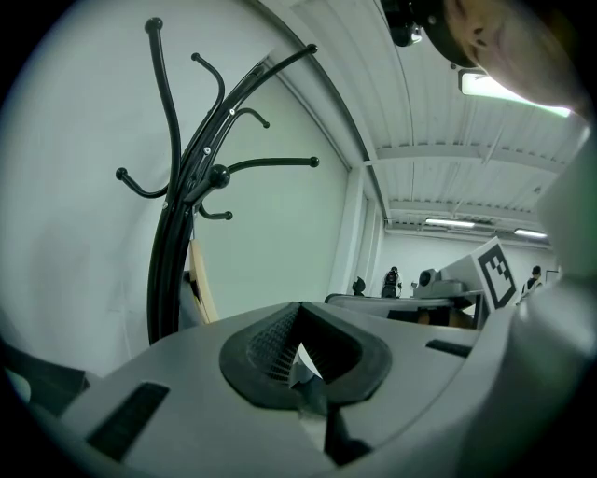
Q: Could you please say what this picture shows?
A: It is a fisheye view over a gripper in a white-walled indoor space, with a coat stand on the left and part of a person's face at the upper right.
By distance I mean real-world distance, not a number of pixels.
Q: distance the point at (x=296, y=175) and the point at (x=355, y=321)
A: They're about 1.068m apart.
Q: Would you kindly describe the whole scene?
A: A wide-angle camera looks out over a grey gripper with dark, ridged fingers in a large room with pale walls and a white ceiling fitted with bright lights. A black coat stand with curved arms rises on the left, and part of a person's face is visible close to the camera at the upper right. In the background there are desks or similar furniture, a black-and-white square marker and what look like other people.
Q: What's the camera's distance to the point at (x=220, y=300)?
A: The point at (x=220, y=300) sits about 0.633m away.
Q: What's the distance to the rack at (x=173, y=251) from the camera position?
A: Roughly 0.166m from the viewpoint.
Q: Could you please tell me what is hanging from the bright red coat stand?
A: The coat stand is actually black, and nothing appears to be hanging from it.
Q: What's the z-distance of the point at (x=296, y=175) from the camera?
A: 1.007m.
